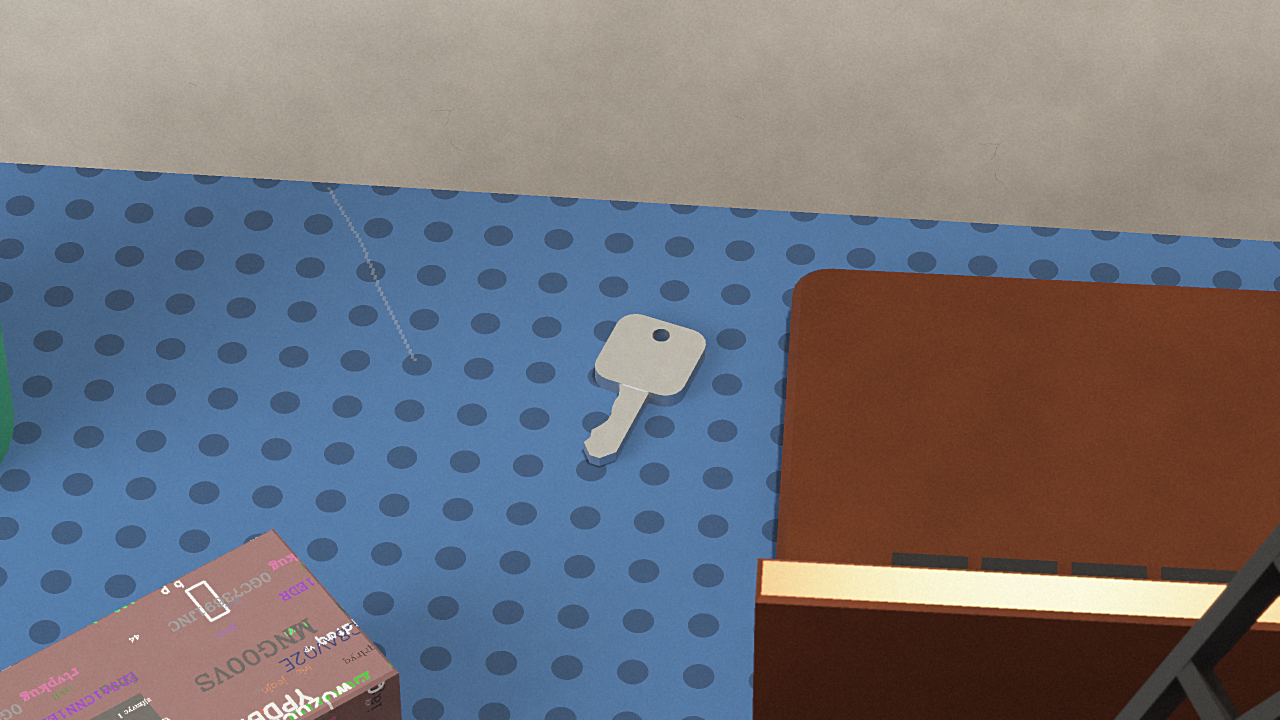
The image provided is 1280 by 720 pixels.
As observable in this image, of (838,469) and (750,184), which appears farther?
(750,184)

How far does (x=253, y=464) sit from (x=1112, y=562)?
19.0 cm

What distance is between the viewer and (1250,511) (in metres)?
0.962

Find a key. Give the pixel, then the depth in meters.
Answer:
(641,376), 1.000 meters

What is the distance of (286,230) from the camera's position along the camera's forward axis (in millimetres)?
1036

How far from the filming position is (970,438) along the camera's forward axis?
0.976 meters

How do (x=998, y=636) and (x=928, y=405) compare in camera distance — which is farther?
(x=928, y=405)

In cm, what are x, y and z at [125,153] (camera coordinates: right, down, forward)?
(-14.4, -5.8, 124.9)

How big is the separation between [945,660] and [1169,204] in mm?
527

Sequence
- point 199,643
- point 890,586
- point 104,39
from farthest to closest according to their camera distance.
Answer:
point 104,39 → point 199,643 → point 890,586

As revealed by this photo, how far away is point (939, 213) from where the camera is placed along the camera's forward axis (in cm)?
123.9

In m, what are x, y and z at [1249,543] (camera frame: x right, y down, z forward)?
(0.130, 0.039, 0.955)

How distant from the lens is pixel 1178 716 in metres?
0.730

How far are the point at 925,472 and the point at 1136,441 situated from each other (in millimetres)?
47

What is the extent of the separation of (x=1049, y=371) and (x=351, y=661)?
18.3cm

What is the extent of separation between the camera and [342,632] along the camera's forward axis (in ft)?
2.971

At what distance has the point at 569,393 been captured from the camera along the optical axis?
3.285 feet

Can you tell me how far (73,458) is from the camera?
988 millimetres
